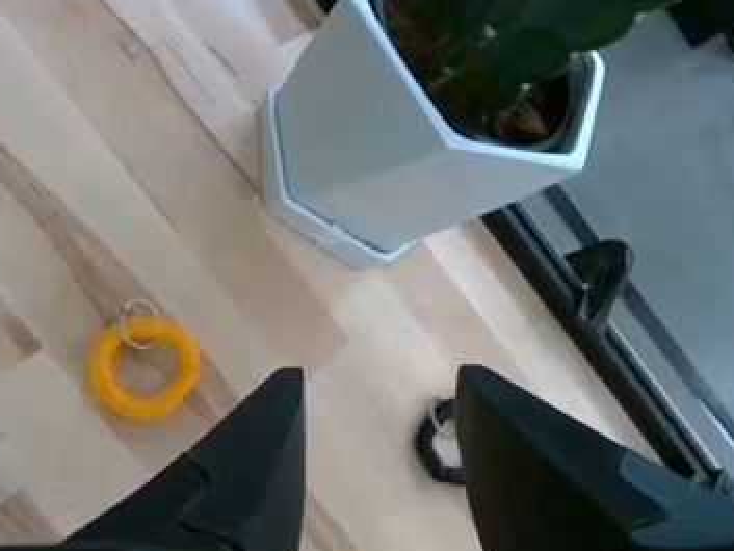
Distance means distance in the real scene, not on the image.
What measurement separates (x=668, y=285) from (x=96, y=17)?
1.952 m

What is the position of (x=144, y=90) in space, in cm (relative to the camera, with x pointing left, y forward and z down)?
(12.3, 36.6, -10.2)

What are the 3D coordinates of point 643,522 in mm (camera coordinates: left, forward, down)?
(-25, 62, 22)

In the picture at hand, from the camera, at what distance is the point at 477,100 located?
0.306 metres

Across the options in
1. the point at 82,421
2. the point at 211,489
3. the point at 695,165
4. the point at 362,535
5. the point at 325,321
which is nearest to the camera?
the point at 211,489

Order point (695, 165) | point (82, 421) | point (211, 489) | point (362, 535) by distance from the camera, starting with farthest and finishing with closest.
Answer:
1. point (695, 165)
2. point (362, 535)
3. point (82, 421)
4. point (211, 489)

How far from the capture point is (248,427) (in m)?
0.080

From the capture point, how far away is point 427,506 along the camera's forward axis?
0.378 m

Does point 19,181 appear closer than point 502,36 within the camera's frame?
No

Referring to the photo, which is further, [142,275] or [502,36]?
[142,275]

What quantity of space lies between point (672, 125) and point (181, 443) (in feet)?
7.600

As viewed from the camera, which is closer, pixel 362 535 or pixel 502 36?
pixel 502 36

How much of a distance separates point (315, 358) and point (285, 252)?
62 mm

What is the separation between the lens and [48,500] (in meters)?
0.283

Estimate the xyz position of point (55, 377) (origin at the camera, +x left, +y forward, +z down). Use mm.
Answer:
(142, 299, 46)

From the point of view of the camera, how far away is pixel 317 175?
34.5 centimetres

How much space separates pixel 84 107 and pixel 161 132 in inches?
1.61

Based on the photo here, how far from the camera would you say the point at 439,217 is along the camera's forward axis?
342 mm

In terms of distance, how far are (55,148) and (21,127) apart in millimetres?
18

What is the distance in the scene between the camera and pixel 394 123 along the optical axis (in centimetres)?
28.6

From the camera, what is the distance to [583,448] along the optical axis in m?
0.078

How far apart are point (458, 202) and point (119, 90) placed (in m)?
0.192

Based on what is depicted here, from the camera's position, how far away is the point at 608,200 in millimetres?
1993
